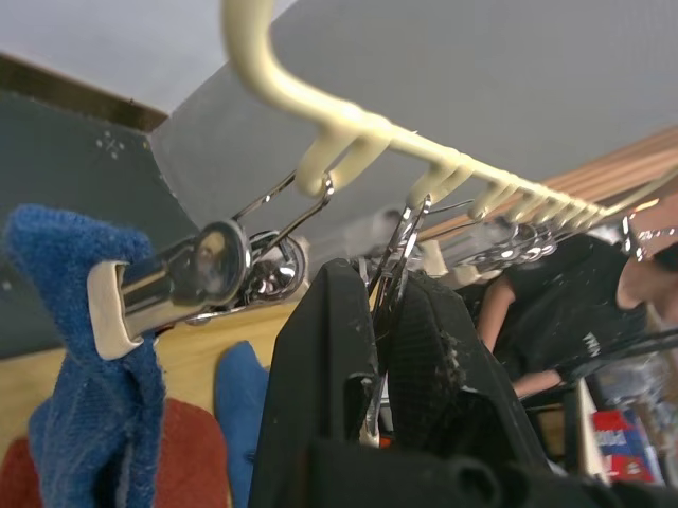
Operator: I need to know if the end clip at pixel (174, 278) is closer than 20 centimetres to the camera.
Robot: yes
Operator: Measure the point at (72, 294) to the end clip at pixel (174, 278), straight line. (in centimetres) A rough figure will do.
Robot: 3
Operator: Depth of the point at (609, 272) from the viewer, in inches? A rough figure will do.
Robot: 38
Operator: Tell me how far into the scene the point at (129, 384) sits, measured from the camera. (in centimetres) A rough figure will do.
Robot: 12
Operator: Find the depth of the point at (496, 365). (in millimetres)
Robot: 69
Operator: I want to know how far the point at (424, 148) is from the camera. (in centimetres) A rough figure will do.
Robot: 11
